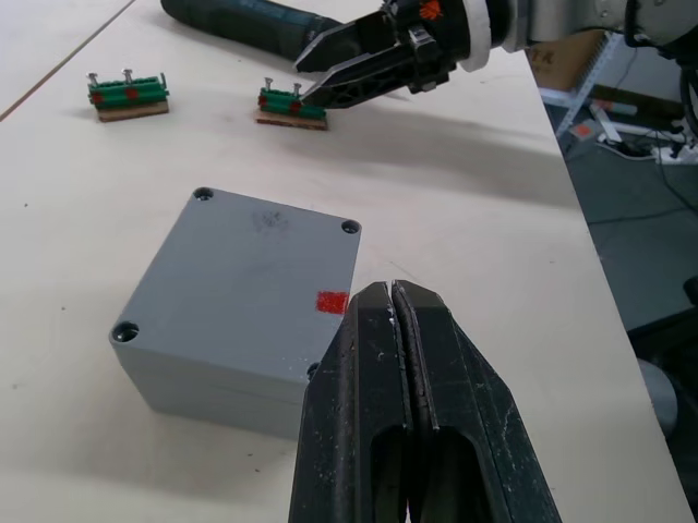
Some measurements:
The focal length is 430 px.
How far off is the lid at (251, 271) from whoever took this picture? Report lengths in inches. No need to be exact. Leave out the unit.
6
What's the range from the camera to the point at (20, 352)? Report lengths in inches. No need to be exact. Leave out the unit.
7
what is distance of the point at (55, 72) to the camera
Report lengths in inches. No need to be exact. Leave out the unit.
12
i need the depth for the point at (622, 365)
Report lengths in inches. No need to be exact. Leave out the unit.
9
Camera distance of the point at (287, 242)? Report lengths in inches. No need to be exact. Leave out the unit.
6
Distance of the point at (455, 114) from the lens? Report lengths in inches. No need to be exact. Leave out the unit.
14
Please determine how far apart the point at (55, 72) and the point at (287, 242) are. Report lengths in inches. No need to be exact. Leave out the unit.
10
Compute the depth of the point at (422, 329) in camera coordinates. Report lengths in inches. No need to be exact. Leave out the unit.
3
